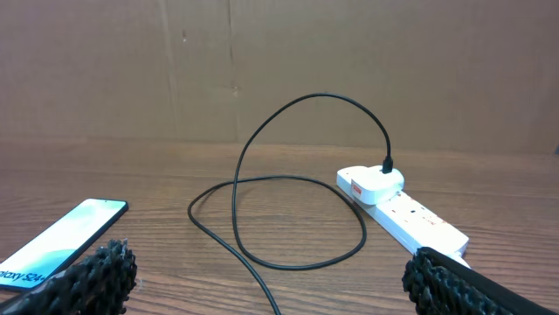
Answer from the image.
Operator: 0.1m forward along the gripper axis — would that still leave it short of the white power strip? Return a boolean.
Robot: true
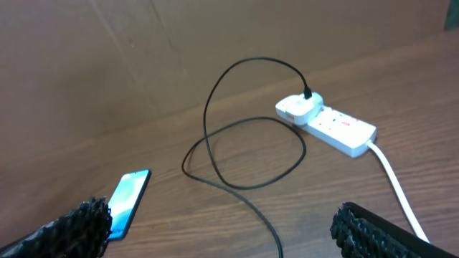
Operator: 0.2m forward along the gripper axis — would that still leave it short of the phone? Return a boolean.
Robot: true
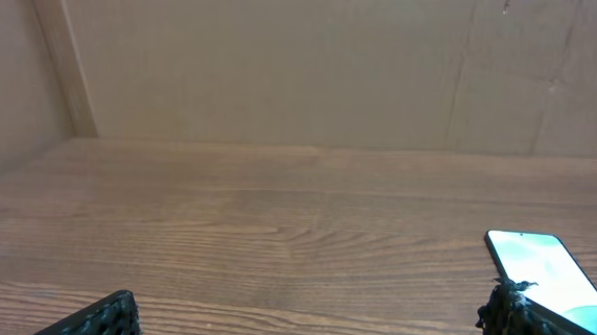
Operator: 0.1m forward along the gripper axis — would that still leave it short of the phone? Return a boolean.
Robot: true
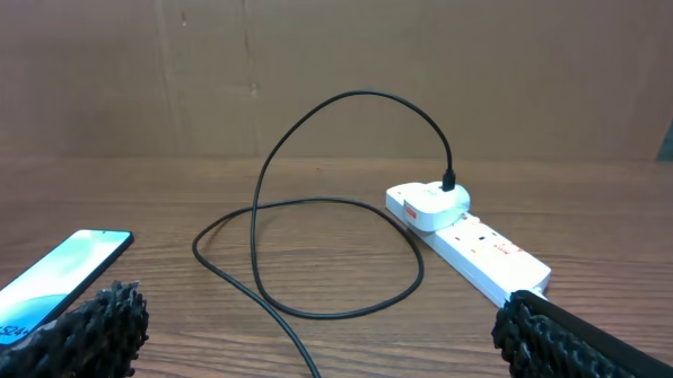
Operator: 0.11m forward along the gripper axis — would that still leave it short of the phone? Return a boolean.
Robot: true
